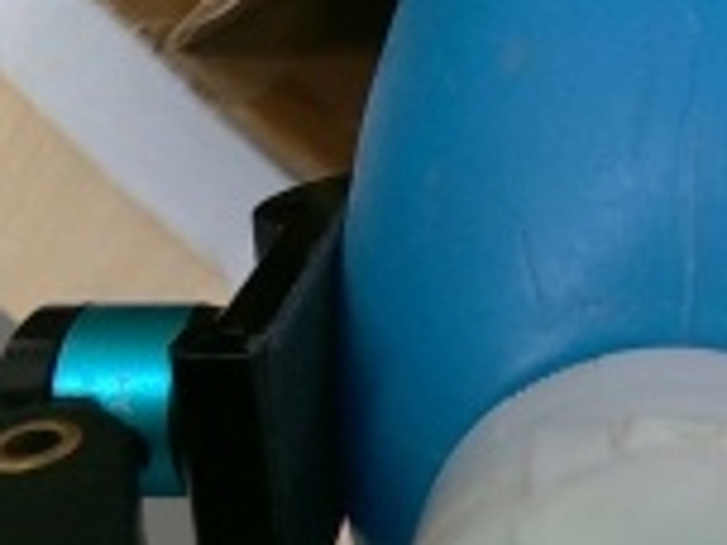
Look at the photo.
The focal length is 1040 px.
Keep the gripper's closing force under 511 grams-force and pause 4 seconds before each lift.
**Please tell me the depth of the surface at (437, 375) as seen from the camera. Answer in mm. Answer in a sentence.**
Its depth is about 83 mm.

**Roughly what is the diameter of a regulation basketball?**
A regulation men's basketball is about 24 centimetres across.

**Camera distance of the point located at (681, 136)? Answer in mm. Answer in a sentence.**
It's roughly 78 mm from the lens.

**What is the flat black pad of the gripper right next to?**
The black pad is right next to a large, smooth blue object with a curved side.

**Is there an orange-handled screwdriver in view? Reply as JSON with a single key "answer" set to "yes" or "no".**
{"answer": "no"}

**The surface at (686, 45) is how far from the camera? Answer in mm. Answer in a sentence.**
I'd say 80 mm.

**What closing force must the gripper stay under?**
The gripper must stay under 511 grams-force.

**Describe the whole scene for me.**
This is a blurry close-up dominated by a curved blue object, with a rounded whitish shape at the lower right. On the left are black gripper parts with a shiny teal section and a brass-coloured ring. Behind them are a pale diagonal strip, a tan surface and some brown material.

